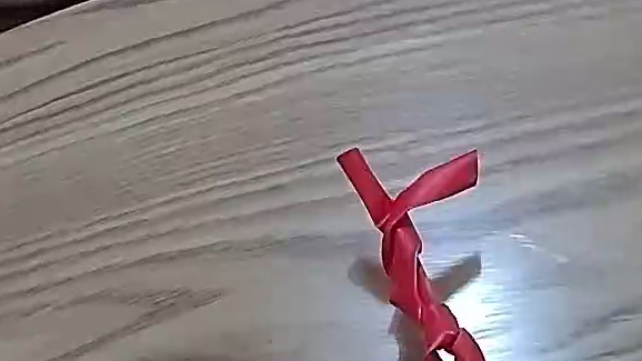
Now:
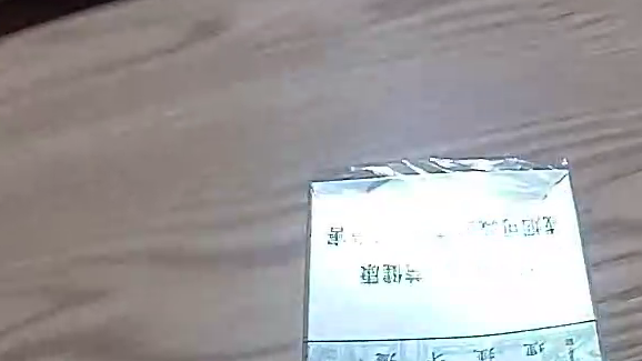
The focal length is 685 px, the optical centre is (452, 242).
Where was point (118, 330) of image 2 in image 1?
[232, 346]
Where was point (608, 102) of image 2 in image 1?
out of view
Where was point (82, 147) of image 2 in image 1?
[159, 122]
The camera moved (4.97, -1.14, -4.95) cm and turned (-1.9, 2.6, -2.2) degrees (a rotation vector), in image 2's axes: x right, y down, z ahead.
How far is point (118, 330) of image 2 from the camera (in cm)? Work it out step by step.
In image 1: (232, 346)
Lens distortion: too large to triangulate
Depth ≈ 20.7 cm
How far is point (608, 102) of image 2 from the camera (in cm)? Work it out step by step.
In image 1: out of view, so can't triangulate
Depth ≈ 27.6 cm
